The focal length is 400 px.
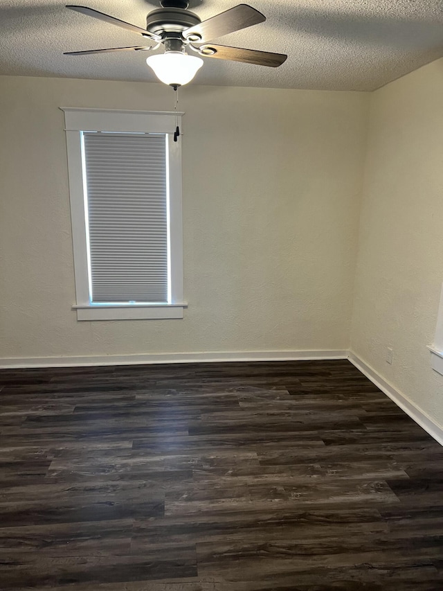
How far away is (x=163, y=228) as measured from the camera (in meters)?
3.56

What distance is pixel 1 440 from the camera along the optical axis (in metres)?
2.60

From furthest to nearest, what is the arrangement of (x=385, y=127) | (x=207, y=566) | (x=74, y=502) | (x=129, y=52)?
1. (x=385, y=127)
2. (x=129, y=52)
3. (x=74, y=502)
4. (x=207, y=566)

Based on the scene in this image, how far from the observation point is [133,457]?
2.45 m

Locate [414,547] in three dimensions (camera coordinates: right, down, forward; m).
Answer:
(0.90, 1.17, 1.85)

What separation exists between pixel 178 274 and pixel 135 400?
3.89 feet

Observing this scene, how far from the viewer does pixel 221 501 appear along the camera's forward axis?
2.11 metres

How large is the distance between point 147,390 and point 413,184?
2.61 metres

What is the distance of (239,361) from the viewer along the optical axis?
12.8ft

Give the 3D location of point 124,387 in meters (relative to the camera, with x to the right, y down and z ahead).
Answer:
(-0.82, 0.78, 3.34)

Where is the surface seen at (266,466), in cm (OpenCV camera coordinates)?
(27, 103, 238)

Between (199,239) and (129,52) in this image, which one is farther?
(199,239)

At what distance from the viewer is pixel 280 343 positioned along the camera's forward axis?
3943mm

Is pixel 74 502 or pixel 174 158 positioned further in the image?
pixel 174 158

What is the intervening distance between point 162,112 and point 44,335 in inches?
87.9

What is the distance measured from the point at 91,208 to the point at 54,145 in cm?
57

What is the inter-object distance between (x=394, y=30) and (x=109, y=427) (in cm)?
298

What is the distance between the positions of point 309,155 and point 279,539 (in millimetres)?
2979

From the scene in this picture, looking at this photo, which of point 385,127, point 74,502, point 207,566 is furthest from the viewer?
point 385,127

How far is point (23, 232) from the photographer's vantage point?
11.2ft

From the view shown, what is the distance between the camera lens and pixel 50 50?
2.56 meters

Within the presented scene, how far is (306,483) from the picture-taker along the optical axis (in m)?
2.25

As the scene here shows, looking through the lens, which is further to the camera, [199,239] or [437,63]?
[199,239]
